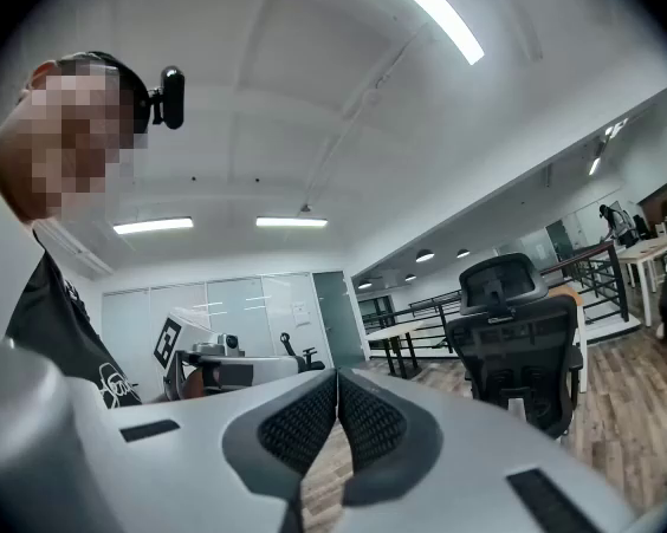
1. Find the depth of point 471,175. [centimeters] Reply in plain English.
Measured from the camera, point 471,175 is 215.8 centimeters away.
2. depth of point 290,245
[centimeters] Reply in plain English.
From the viewpoint of this photo, point 290,245 is 436.1 centimeters away.
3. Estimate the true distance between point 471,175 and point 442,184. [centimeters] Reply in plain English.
Measured in 3D, the distance from point 471,175 to point 442,184 is 50.7 centimeters.
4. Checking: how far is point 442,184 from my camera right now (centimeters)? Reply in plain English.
The distance from the camera to point 442,184 is 260.2 centimeters.
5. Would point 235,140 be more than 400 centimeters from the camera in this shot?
No.
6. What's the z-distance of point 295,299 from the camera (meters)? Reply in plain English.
The distance between the lens and point 295,299 is 3.847 meters.
